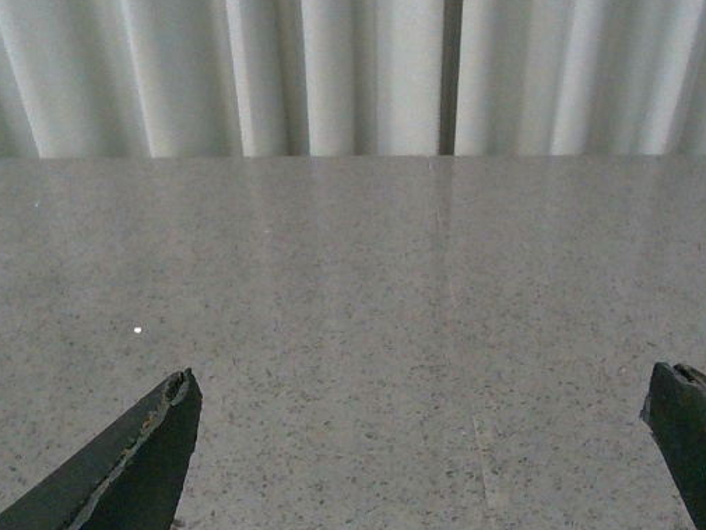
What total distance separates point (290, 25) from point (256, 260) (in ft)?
1.057

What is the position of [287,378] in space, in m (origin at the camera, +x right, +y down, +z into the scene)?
(-0.039, 0.068, 0.335)

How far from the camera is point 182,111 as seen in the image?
0.670 m

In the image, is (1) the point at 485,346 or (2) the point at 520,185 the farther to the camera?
(2) the point at 520,185

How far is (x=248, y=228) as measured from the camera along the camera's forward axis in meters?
0.505

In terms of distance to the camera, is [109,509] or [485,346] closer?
[109,509]

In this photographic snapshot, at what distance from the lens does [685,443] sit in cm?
8.9

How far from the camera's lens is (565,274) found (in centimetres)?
43.0

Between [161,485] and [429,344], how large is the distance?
0.287 metres

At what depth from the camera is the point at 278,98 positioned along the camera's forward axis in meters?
0.668

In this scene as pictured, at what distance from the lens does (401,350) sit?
0.355m

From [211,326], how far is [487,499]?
21.0 cm

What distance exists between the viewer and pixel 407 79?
0.647 metres

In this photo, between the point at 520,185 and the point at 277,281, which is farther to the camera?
the point at 520,185

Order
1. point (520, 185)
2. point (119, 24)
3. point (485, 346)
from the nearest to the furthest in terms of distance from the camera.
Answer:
point (485, 346) → point (520, 185) → point (119, 24)

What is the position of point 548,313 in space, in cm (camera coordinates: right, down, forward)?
(13.7, 3.4, 38.7)

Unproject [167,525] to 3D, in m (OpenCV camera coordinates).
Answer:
(-0.029, 0.041, 0.088)

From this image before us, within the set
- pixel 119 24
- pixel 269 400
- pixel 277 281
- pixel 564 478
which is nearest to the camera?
pixel 564 478

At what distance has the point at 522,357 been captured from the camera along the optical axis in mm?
348

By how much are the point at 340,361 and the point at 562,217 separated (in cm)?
28.5

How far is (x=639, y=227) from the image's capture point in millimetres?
499

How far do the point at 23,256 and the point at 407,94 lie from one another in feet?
1.431

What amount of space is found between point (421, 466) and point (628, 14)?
1.875 ft
